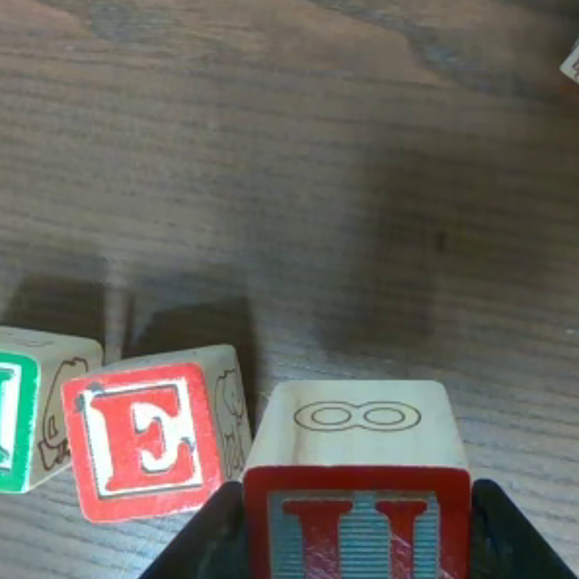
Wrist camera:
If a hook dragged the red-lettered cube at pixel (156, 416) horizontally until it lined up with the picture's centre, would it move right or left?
right
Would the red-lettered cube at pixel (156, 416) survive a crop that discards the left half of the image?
no
